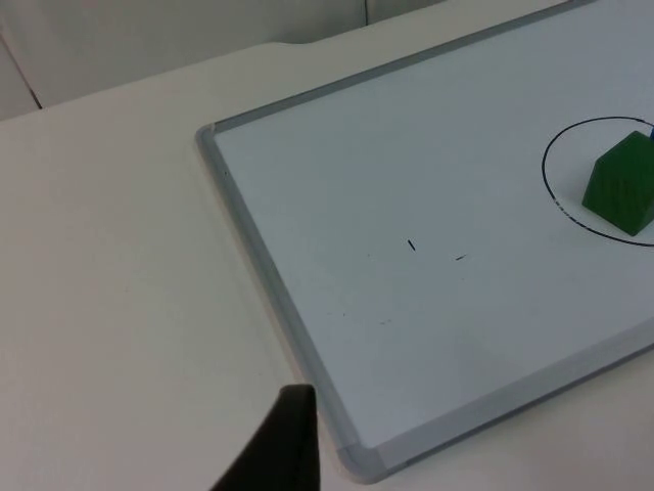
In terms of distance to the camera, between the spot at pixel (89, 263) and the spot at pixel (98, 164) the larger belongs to the spot at pixel (98, 164).
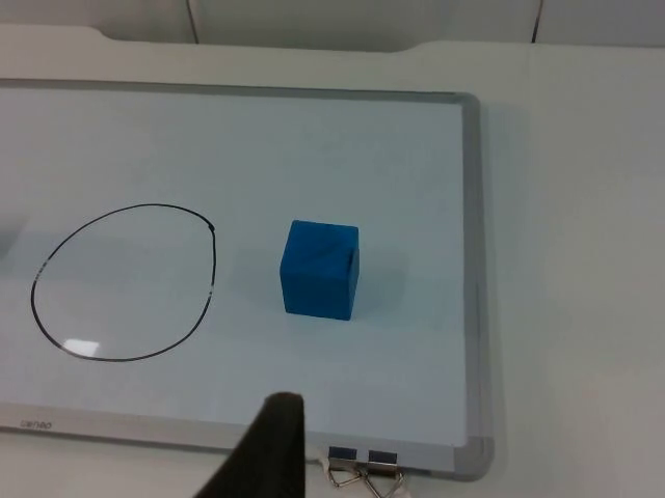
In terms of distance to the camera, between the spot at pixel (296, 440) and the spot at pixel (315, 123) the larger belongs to the spot at pixel (315, 123).
